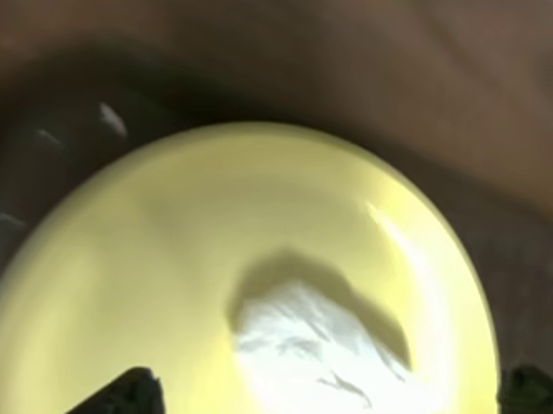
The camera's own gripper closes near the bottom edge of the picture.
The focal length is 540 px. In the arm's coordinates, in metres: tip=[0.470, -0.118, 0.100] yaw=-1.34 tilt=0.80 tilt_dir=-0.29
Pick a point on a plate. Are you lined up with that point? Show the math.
Plate: pixel (247, 206)
Spot straight below the gripper: (187, 358)
Offset right in the image ≈ 0.018 m
Offset up in the image ≈ 0.054 m
Image right, in the arm's axes = (cos(yaw), sin(yaw)) = (cos(-1.34), sin(-1.34)) = (0.229, -0.973)
Image up, in the arm's axes = (-sin(yaw), cos(yaw)) = (0.973, 0.229)
Move = offset right · image right + offset up · image up = 0.018 · (0.229, -0.973) + 0.054 · (0.973, 0.229) = (0.057, -0.005) m
New position = tip + move = (0.470, -0.118) + (0.057, -0.005) = (0.527, -0.123) m
Length of the move = √(0.057² + (-0.005)²) = 0.057 m
Lined up (within 0.02 m)? 0.057 ≥ 0.02, so no
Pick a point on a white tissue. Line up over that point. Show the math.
White tissue: pixel (331, 383)
Spot straight below the gripper: (187, 358)
Offset right in the image ≈ 0.054 m
Offset up in the image ≈ -0.010 m
Image right, in the arm's axes = (cos(yaw), sin(yaw)) = (cos(-1.34), sin(-1.34)) = (0.229, -0.973)
Image up, in the arm's axes = (-sin(yaw), cos(yaw)) = (0.973, 0.229)
Move = offset right · image right + offset up · image up = 0.054 · (0.229, -0.973) + (-0.010) · (0.973, 0.229) = (0.003, -0.055) m
New position = tip + move = (0.470, -0.118) + (0.003, -0.055) = (0.473, -0.173) m
Length of the move = √(0.003² + (-0.055)²) = 0.055 m
Already lined up (within 0.02 m)? 0.055 ≥ 0.02, so no
